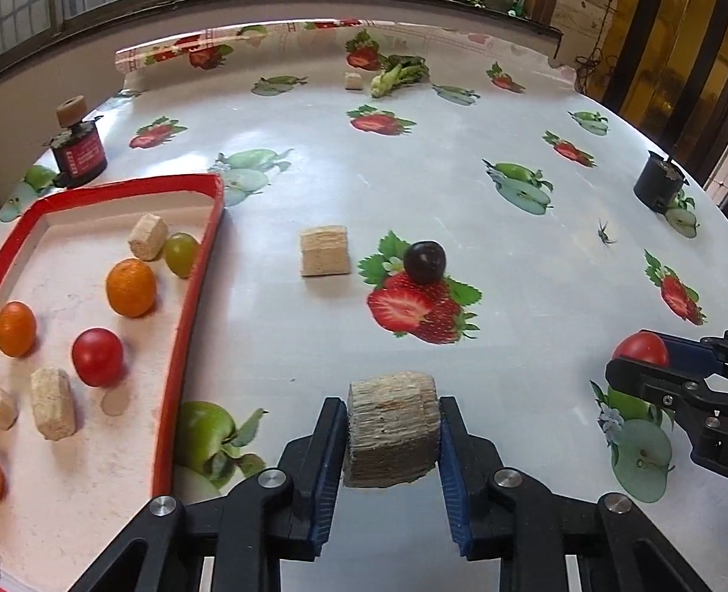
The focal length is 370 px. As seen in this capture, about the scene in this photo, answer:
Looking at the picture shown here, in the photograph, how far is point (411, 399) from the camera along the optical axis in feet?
0.340

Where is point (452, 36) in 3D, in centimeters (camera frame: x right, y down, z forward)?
(14.7, -46.5, 52.8)

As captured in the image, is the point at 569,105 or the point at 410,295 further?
the point at 569,105

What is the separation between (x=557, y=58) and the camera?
1123mm

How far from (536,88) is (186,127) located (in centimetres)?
62.5

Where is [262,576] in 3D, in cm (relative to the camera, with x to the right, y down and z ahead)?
(-1.8, 4.7, 4.8)

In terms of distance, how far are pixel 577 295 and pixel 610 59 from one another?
151.0 cm

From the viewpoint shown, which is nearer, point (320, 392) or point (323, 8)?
point (320, 392)

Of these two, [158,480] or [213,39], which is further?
[213,39]

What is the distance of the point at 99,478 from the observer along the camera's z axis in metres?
0.135

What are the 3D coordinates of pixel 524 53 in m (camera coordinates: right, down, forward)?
(0.305, -0.484, 0.562)

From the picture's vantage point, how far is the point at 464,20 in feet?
3.380

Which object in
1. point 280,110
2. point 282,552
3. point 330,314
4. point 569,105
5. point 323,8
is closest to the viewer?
point 282,552

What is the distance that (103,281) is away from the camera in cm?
21.4

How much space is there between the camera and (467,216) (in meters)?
0.287

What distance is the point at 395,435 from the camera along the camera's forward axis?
0.322 ft

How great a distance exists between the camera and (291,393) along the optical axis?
0.594 ft

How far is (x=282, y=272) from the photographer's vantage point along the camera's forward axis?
233 millimetres

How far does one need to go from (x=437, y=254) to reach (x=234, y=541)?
197 mm

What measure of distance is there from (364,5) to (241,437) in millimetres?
1350

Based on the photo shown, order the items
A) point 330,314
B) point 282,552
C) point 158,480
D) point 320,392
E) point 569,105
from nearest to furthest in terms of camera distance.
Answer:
point 282,552
point 158,480
point 320,392
point 330,314
point 569,105

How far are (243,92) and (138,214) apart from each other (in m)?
0.282

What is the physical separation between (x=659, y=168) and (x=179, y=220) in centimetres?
51.4
